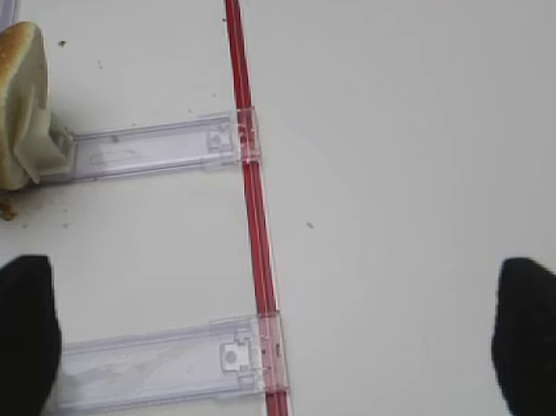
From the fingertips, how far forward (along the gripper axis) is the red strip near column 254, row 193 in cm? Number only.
24.0

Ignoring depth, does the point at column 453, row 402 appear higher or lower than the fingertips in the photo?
lower

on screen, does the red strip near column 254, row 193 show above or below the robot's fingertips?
above

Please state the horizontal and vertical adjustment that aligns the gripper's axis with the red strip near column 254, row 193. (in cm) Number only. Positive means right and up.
[-1.2, -10.1]

